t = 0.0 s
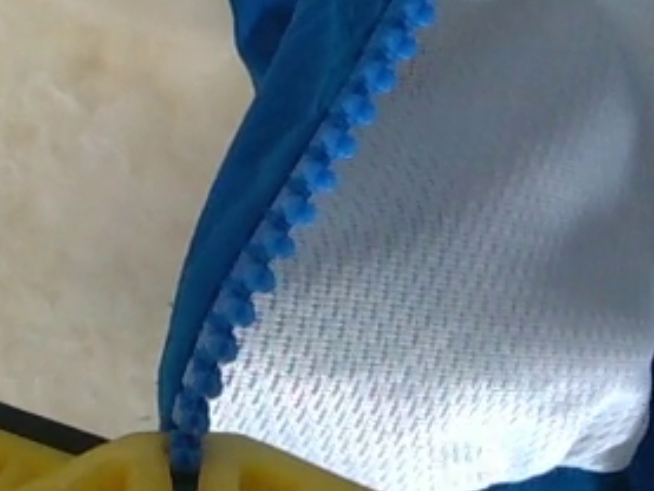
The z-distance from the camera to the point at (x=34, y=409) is 36.8cm.
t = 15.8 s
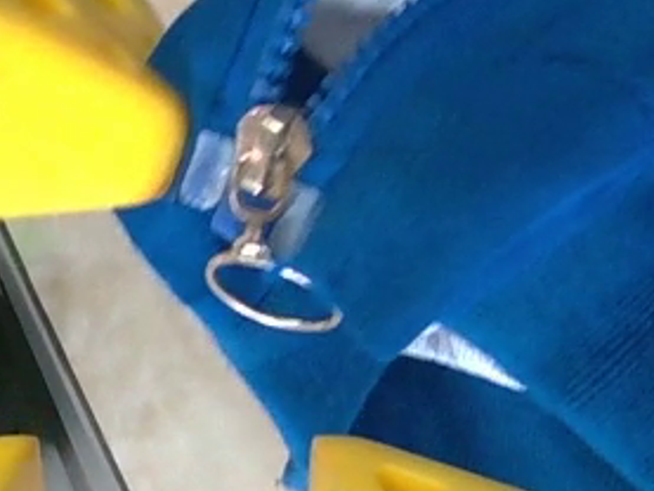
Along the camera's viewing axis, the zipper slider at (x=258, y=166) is 12.2cm out.
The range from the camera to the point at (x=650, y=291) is 20.0cm.
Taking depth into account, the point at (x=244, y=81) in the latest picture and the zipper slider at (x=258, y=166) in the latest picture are 1.2cm apart.
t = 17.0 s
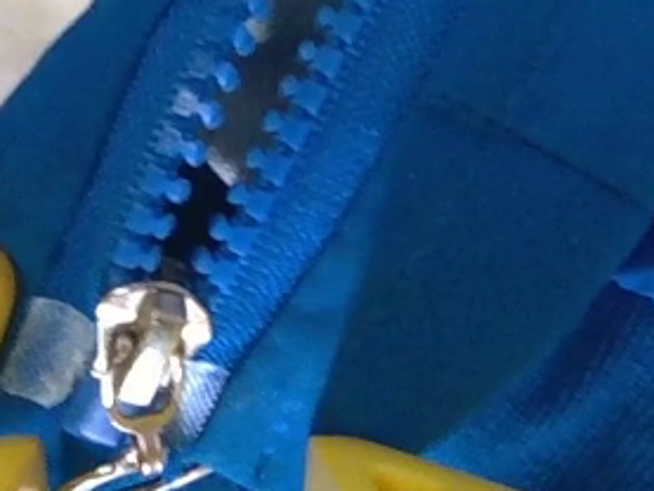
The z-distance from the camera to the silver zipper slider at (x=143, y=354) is 8.3cm.
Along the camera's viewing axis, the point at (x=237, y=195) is 8.2cm out.
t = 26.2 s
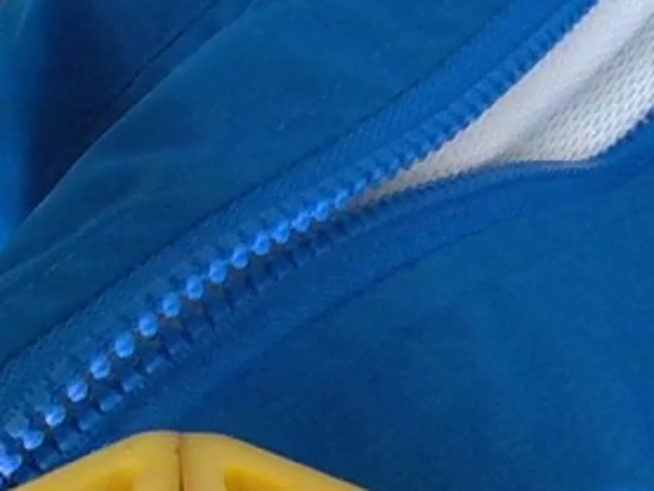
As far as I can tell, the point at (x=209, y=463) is 8.4cm from the camera.
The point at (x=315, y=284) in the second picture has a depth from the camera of 12.4cm.
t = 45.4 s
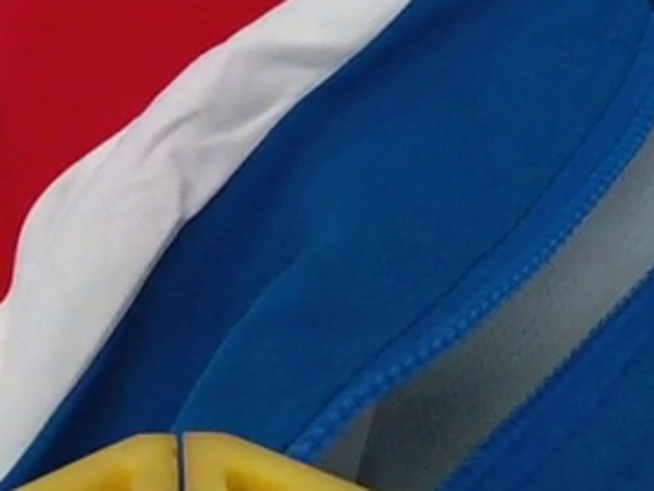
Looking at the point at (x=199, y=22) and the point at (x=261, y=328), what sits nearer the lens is the point at (x=261, y=328).
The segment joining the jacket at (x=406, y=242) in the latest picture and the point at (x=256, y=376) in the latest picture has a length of 4.7cm.
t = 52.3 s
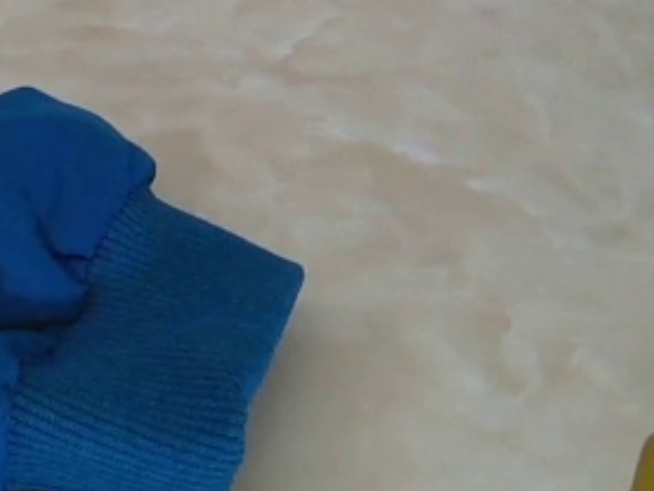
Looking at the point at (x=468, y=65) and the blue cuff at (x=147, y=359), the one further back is the point at (x=468, y=65).
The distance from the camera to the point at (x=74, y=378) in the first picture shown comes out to 34.3cm.
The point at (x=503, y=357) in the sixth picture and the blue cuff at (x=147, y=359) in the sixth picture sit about 8.9cm from each other.
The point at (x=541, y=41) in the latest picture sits 30.3cm from the camera.
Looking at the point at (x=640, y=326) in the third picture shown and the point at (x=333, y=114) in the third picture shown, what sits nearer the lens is the point at (x=333, y=114) in the third picture shown.
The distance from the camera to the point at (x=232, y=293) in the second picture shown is 13.7cm.
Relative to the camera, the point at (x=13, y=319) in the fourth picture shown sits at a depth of 11.0cm.
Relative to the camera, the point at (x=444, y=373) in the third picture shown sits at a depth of 9.2cm.
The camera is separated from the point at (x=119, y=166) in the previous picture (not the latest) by 21.1cm.
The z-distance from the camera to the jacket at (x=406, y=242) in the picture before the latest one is 21.5cm.
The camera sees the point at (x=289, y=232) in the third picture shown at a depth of 8.6cm.
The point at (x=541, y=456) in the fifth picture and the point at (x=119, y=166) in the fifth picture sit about 10.9cm from each other.
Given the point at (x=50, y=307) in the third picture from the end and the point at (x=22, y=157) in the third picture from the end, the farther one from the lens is the point at (x=22, y=157) in the third picture from the end.
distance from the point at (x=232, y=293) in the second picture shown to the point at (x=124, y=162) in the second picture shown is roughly 2.6cm
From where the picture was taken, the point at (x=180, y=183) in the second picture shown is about 13.1cm away.
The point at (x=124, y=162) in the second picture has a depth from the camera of 12.7cm.
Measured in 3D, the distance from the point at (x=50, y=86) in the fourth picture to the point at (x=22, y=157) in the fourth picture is 1.5cm.
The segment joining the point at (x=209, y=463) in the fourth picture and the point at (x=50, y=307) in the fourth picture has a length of 3.6cm.
